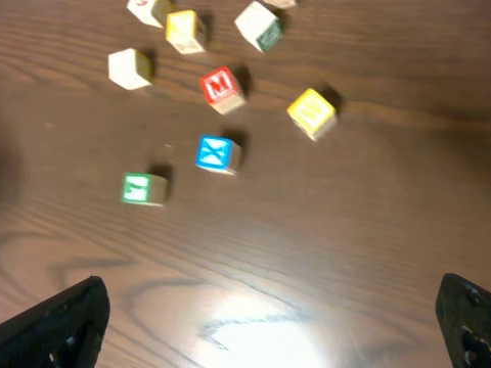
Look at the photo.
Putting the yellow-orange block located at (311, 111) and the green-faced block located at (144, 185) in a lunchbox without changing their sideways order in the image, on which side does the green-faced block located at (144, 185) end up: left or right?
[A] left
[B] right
A
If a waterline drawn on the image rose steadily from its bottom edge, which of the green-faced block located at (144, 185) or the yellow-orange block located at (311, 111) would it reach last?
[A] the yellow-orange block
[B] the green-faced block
A
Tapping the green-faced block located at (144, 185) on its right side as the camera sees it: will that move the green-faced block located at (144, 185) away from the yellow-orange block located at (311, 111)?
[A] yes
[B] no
A
